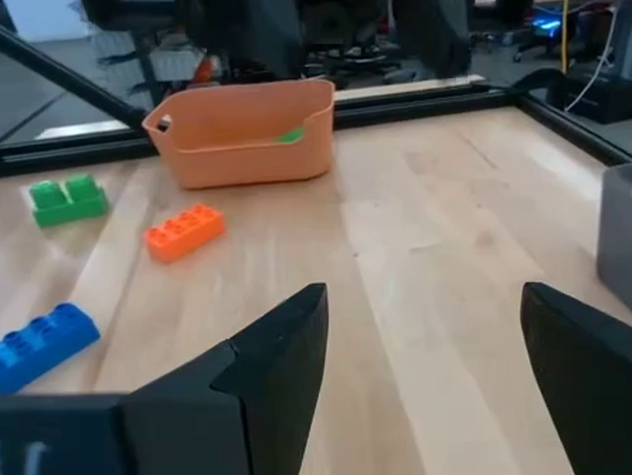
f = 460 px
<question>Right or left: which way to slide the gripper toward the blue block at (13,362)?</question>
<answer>I'm going with left.</answer>
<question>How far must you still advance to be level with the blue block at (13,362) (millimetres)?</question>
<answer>Approximately 140 mm.</answer>
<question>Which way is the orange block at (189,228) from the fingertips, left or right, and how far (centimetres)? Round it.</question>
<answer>From here, 18 cm left.</answer>
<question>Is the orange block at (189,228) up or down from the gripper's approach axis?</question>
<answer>You'd move down.</answer>
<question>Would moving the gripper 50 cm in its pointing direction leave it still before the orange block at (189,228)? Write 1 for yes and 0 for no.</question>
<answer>0</answer>
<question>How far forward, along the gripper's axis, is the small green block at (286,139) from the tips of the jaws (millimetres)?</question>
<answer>Around 425 mm to go.</answer>
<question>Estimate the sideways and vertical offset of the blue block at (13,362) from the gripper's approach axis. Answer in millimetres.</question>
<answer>It's 240 mm left and 126 mm down in the gripper's frame.</answer>
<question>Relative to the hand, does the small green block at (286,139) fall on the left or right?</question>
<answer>Left, that's it.</answer>
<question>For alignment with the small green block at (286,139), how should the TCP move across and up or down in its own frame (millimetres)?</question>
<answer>You'd move 117 mm left and 39 mm down.</answer>
